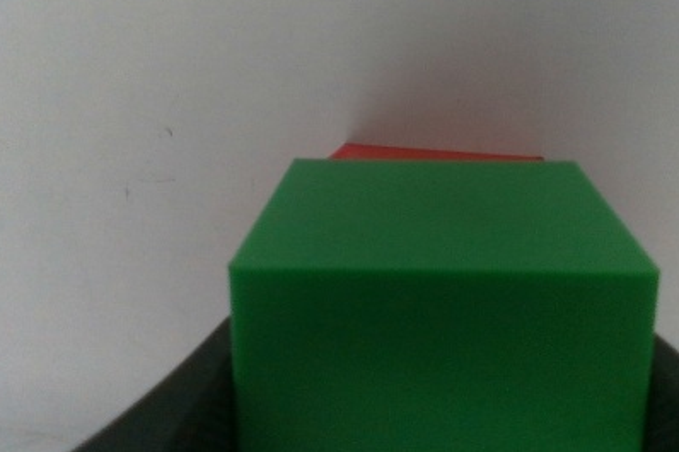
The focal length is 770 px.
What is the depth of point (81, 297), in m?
0.200
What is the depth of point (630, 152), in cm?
18.6
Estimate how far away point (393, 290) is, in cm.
9.6
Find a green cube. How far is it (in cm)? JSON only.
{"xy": [439, 326], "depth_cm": 9.7}
